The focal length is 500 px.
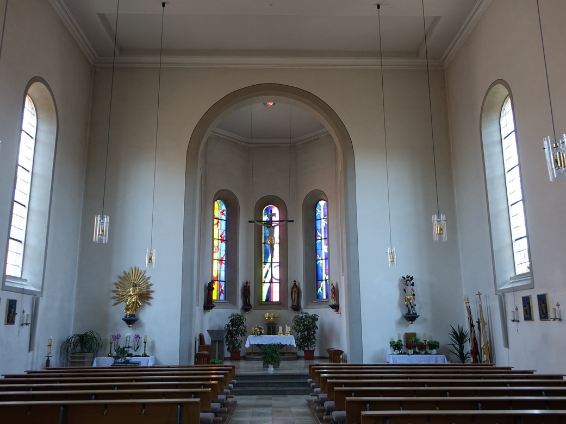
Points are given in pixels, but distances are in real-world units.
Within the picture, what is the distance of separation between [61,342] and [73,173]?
3.54 m

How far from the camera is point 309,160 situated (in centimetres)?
1754

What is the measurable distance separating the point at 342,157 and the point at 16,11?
7133mm

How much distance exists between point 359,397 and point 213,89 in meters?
9.15

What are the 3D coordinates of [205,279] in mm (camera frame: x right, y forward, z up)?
(-2399, 15312, -2082)

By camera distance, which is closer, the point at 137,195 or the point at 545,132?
the point at 545,132

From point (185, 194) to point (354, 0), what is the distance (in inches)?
217

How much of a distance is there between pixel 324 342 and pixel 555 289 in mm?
9290

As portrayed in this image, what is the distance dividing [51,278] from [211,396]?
5.49m

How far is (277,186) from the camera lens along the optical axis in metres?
17.9

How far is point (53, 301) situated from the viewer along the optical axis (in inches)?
379

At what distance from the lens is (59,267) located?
996 cm

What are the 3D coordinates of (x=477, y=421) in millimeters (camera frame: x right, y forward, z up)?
(1315, 3342, -1418)

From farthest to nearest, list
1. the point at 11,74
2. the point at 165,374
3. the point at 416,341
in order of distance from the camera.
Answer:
the point at 416,341, the point at 11,74, the point at 165,374

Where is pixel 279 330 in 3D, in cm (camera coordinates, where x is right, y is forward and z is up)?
(-12, 1633, -393)

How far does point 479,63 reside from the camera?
10.2m

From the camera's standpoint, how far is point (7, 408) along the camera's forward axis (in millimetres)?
3839

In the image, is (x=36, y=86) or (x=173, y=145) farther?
(x=173, y=145)

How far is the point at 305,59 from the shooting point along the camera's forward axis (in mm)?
12155

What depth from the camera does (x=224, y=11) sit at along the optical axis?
10332mm

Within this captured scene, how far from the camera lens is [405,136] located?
1186cm

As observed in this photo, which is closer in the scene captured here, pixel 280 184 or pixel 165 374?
pixel 165 374

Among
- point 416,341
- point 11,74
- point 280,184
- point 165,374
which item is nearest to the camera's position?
point 165,374
